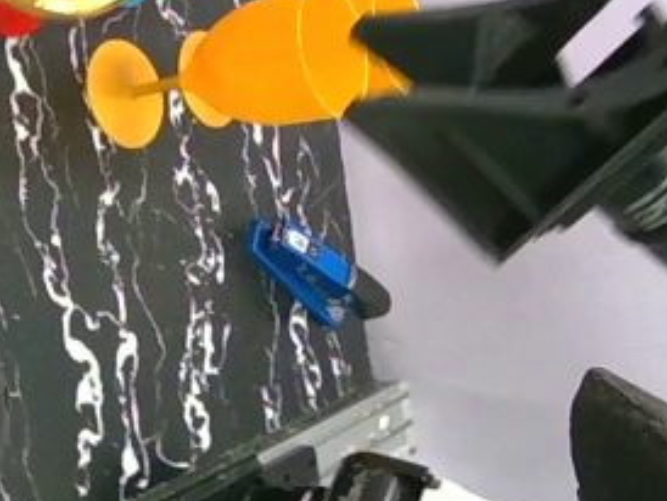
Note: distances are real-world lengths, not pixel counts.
measured distance point (x=1, y=6) to point (x=198, y=198) ... 8.3 in
measured distance point (x=64, y=358) to point (x=154, y=54) ... 9.2 in
measured distance point (x=478, y=96) to point (x=529, y=448) ... 25.4 in
closest between point (x=64, y=358) and point (x=522, y=312) ... point (x=64, y=358)
point (x=1, y=6) vs point (x=478, y=96) closest ... point (x=478, y=96)
